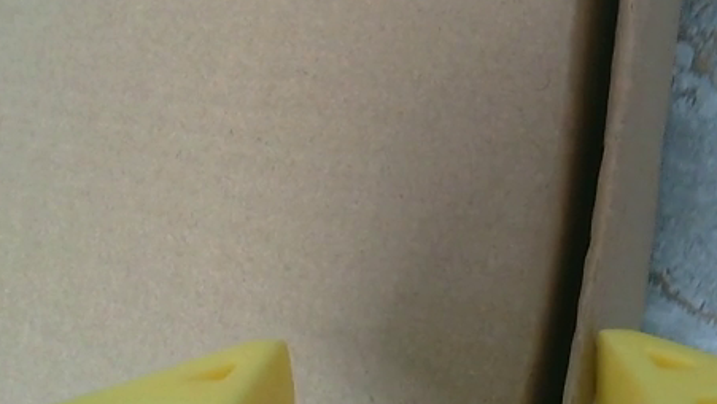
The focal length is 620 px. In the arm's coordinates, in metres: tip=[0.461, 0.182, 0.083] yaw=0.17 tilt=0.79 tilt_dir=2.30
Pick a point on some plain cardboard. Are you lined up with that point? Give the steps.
Plain cardboard: at (280, 96)
Going straight down, the gripper lands at: (462, 357)
Offset right in the image ~ -0.039 m
Offset up in the image ~ 0.049 m
Image right, in the arm's axes = (cos(yaw), sin(yaw)) = (cos(0.17), sin(0.17)) = (0.986, 0.169)
Image up, in the arm's axes = (-sin(yaw), cos(yaw)) = (-0.169, 0.986)
Move = offset right * image right + offset up * image up = -0.039 * (0.986, 0.169) + 0.049 * (-0.169, 0.986) = (-0.047, 0.042) m
New position = tip + move = (0.461, 0.182) + (-0.047, 0.042) = (0.414, 0.224) m
Length of the move = sqrt((-0.047)**2 + 0.042**2) = 0.063 m
Lined up (within 0.02 m)? 0.063 >= 0.02, so no
